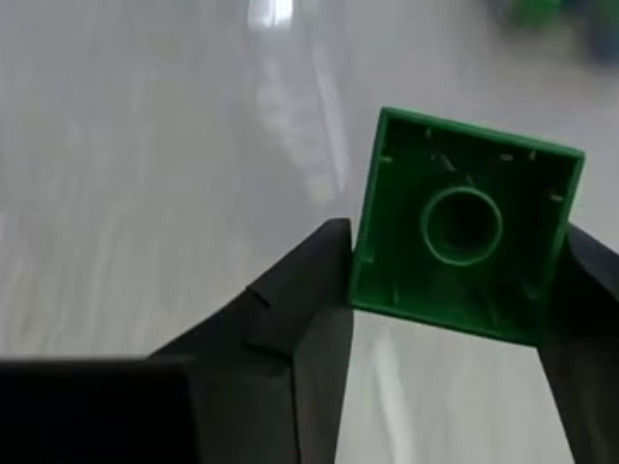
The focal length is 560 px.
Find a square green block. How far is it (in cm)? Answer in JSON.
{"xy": [462, 226], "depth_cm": 9.6}
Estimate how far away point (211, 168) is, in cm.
27.9
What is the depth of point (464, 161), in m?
0.10
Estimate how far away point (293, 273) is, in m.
0.08
